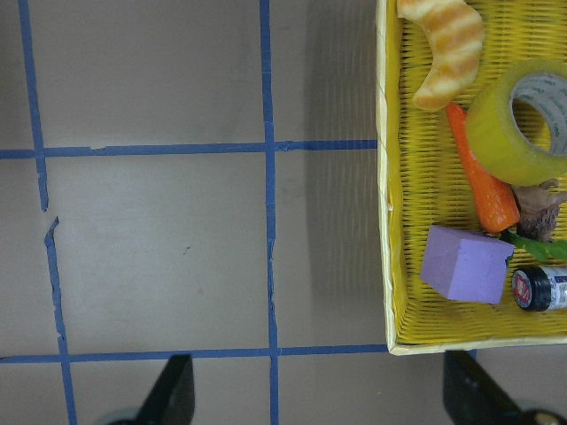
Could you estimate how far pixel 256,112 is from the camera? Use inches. Close to 16.8 inches.
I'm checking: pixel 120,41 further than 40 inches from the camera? Nope.
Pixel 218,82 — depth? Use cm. 42.1 centimetres from the camera.
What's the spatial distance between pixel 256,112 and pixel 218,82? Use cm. About 4.9 centimetres, straight-line.
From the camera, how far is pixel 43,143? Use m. The camera is 0.429 metres from pixel 43,143.
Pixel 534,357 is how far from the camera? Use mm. About 483 millimetres.
